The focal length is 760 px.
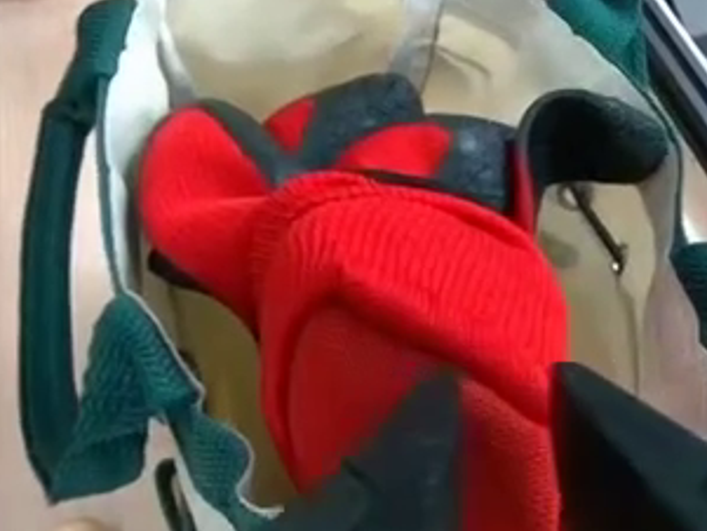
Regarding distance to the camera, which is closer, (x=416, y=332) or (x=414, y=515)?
(x=414, y=515)

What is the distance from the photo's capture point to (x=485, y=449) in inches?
4.23

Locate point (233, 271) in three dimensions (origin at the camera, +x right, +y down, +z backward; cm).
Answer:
(-2.1, 0.1, -14.4)

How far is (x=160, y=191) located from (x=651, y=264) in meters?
0.118

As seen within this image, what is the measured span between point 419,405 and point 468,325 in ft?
0.096

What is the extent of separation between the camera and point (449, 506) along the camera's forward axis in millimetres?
76

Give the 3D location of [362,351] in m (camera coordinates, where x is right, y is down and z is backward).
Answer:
(0.002, 0.013, -0.120)

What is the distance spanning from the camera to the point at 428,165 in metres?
0.167

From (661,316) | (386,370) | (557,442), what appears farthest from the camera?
(661,316)

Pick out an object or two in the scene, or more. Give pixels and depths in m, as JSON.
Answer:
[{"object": "gardening bag", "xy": [407, 160], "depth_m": 0.167}, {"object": "dark green handles", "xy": [99, 360], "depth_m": 0.142}]

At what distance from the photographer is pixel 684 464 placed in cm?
7.0

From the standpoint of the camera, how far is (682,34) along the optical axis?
377 mm

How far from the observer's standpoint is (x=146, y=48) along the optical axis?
0.193 m

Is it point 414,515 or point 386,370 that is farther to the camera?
point 386,370

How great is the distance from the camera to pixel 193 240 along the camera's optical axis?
14.9 centimetres

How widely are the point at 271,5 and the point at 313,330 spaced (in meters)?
0.122

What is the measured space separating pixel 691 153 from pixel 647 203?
0.194m

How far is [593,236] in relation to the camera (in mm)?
203
